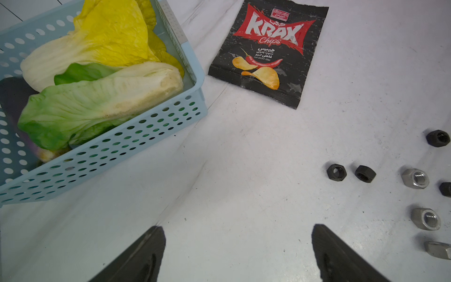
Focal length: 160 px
If the wrist turned the camera toward the on-edge black nut at pixel (337, 173), would it be turning right or left? Right
In a per-half count of items, which half's total, left or right, does the on-edge black nut at pixel (337, 173) add to? Right
